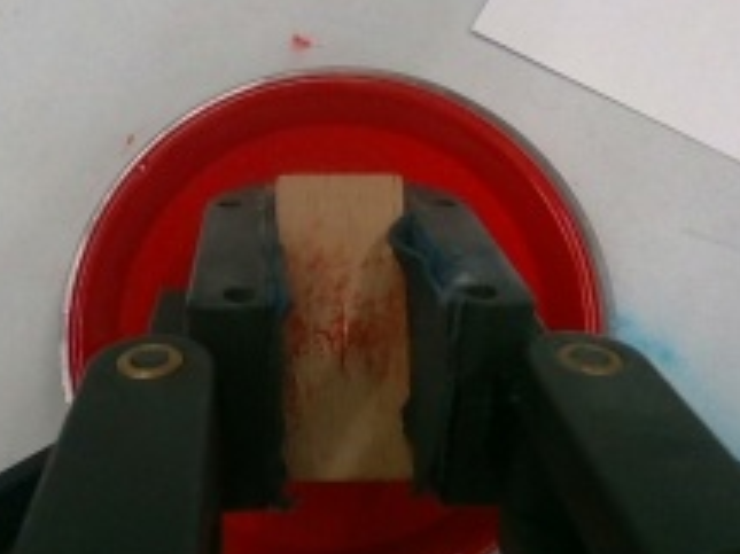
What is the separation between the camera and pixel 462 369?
0.085 meters

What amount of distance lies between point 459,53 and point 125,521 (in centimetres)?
9.9

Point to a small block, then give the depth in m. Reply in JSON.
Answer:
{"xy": [342, 328], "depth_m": 0.100}

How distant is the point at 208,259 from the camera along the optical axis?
3.50 inches

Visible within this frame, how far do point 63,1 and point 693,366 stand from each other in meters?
0.124

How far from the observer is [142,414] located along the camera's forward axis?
0.222 feet

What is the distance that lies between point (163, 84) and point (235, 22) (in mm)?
17

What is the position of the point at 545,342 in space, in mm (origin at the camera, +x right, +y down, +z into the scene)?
(19, 7, 84)

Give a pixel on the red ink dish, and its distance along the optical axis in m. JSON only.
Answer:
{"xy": [149, 232], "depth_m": 0.111}

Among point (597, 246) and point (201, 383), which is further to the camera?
point (597, 246)

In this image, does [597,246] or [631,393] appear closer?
[631,393]

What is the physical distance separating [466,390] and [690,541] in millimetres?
32

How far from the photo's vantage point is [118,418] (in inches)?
2.63

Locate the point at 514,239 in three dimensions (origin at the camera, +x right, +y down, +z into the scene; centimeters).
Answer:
(2.0, -0.5, 11.1)

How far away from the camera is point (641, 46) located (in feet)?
0.423

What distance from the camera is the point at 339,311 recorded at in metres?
0.100

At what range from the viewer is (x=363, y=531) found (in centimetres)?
10.4

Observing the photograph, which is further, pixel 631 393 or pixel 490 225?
pixel 490 225

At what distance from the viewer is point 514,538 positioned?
84mm
